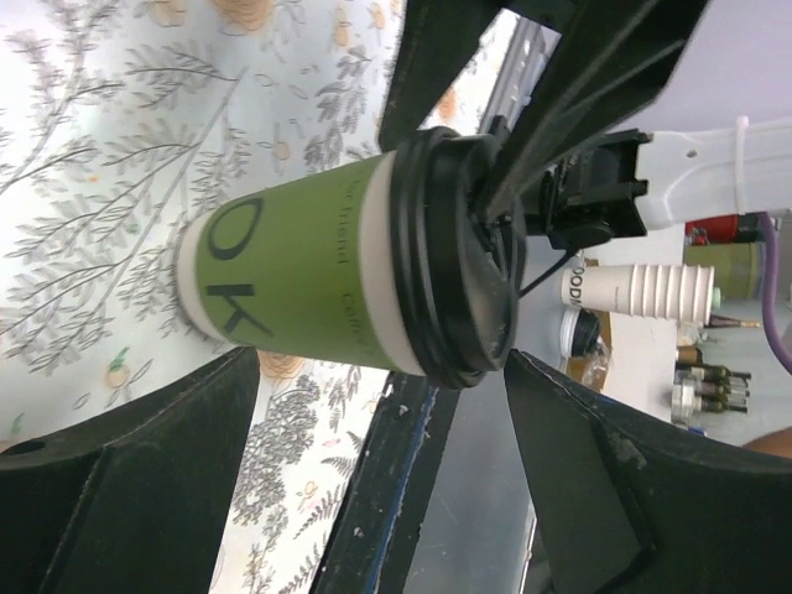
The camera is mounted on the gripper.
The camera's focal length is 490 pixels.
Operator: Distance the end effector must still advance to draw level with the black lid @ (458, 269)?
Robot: 1.0 centimeters.
